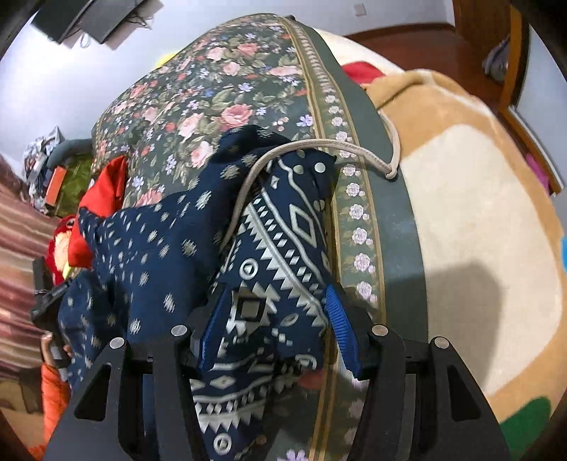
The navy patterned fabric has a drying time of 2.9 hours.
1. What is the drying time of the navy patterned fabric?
2.9 hours
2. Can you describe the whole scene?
The view looks over a bed or similar padded surface in a room, with a floral cloth and a cream and tan blanket spread over it. A crumpled dark blue and white fabric item lies in the middle, near the gripper. A pale wall and a doorway with a reddish-brown floor are in the background.
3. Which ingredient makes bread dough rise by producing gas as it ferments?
Yeast
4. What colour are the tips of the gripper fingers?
They are blue.
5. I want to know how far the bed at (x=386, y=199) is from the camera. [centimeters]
approx. 13.9 cm
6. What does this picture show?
A patterned piece of clothing with a pale cord lies on a floral cover, with dark gripper fingers in front of it.
